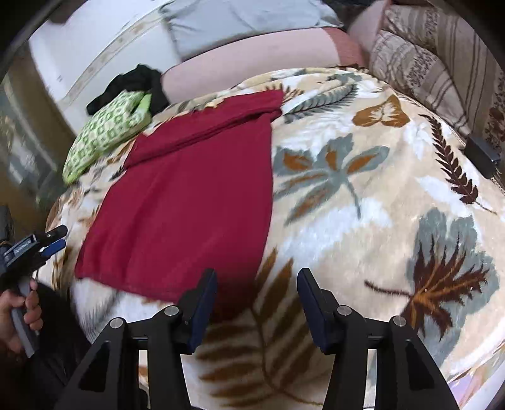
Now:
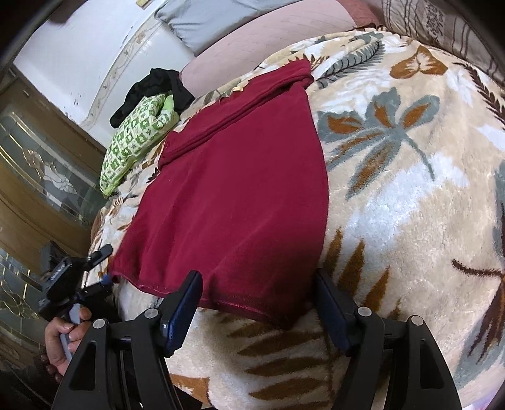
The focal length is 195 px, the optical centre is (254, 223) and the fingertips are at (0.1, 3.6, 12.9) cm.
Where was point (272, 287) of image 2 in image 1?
[220, 289]
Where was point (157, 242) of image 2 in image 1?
[119, 243]
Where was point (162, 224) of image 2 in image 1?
[125, 226]
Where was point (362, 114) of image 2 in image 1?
[314, 155]
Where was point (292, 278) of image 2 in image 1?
[234, 283]
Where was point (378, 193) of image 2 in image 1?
[311, 224]
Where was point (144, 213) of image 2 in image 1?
[108, 213]
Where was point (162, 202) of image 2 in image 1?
[126, 205]
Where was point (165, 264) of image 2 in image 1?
[126, 264]
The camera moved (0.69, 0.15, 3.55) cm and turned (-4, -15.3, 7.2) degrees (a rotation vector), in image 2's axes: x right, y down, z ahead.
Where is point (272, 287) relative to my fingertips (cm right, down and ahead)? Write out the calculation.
Same point in image 1: (220, 289)
Lens distortion: too large to triangulate
Depth ≈ 11.7 cm
Right of the camera ≈ 1.1 cm
Down from the camera ≈ 4.0 cm
Offset = (right, down, depth) - fingertips = (1.1, 4.0, 11.7) - (0.1, 3.6, 12.9) = (1.0, 0.4, -1.2) cm
Between the fingers? yes
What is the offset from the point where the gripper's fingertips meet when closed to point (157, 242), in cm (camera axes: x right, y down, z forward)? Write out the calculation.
Same point in image 1: (119, 243)
Lens distortion: too large to triangulate
Depth ≈ 21.9 cm
Right of the camera ≈ -12.0 cm
Down from the camera ≈ 2.3 cm
Offset = (right, down, depth) - fingertips = (-12.0, 2.3, 21.9) - (0.1, 3.6, 12.9) = (-12.1, -1.3, 9.0) cm
Between the fingers? no
